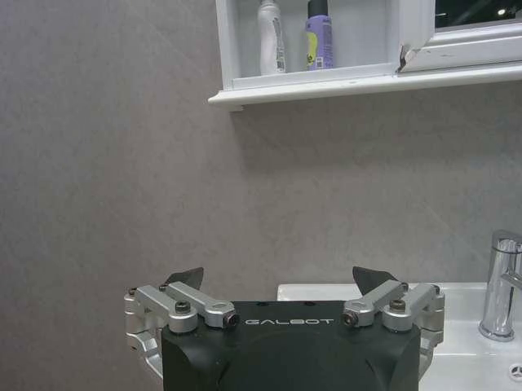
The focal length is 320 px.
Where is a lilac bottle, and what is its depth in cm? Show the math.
Pixel: (320, 22)
Opposite edges: (307, 35), (331, 34)
Span in the image = sqrt((331 - 307)^2 + (35 - 34)^2) = 24 px
Actual span: about 3.9 cm
Depth = focal length * actual span / span in the image = 320 * 3.9 / 24 = 52.0 cm
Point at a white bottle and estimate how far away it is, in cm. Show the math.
Pixel: (272, 61)
Opposite edges: (260, 37), (281, 36)
Span in the image = sqrt((281 - 260)^2 + (37 - 36)^2) = 21 px
Actual span: about 3.4 cm
Depth = focal length * actual span / span in the image = 320 * 3.4 / 21 = 51.8 cm
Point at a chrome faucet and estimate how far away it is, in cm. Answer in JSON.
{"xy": [495, 327], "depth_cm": 55.1}
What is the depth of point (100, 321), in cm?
73.8
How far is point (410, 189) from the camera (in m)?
0.59
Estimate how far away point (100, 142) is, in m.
0.65
